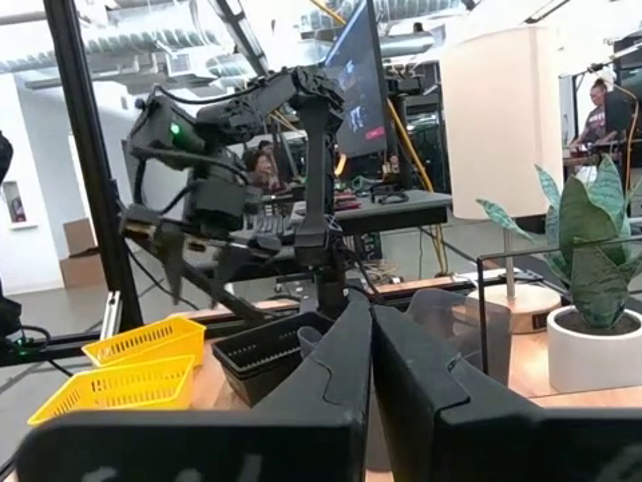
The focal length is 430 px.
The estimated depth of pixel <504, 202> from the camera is 553 mm.
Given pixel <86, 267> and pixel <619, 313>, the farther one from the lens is pixel <86, 267>.
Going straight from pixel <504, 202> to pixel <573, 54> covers 4268 mm.
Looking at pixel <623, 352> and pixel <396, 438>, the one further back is pixel <623, 352>.
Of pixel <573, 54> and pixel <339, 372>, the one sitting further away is pixel <573, 54>.
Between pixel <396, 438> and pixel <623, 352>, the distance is 443 mm.
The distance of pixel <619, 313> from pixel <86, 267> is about 4186 mm.
